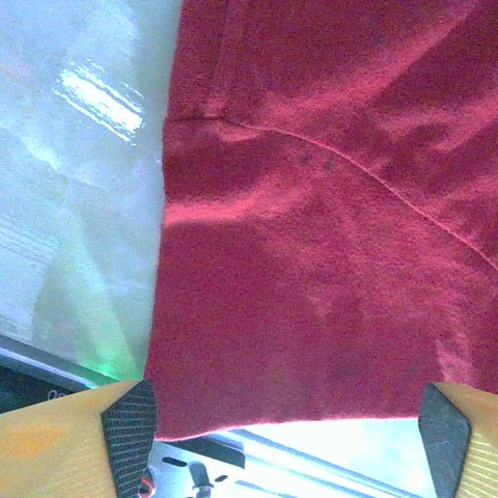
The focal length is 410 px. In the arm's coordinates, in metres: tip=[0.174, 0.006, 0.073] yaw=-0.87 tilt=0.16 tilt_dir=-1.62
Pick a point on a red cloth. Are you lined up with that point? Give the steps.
Red cloth: at (388, 215)
Spot straight below the gripper: (267, 228)
Error right in the image ≈ 0.044 m
Error up in the image ≈ 0.003 m
Image right, in the arm's axes = (cos(yaw), sin(yaw)) = (cos(-0.87), sin(-0.87)) = (0.645, -0.764)
Image up, in the arm's axes = (-sin(yaw), cos(yaw)) = (0.764, 0.645)
Move = error right × image right + error up × image up = 0.044 × (0.645, -0.764) + 0.003 × (0.764, 0.645) = (0.031, -0.032) m
New position = tip + move = (0.174, 0.006) + (0.031, -0.032) = (0.205, -0.026) m
Distance to move = √(0.031² + (-0.032)²) = 0.045 m
Lined up (within 0.02 m)? 0.045 ≥ 0.02, so no
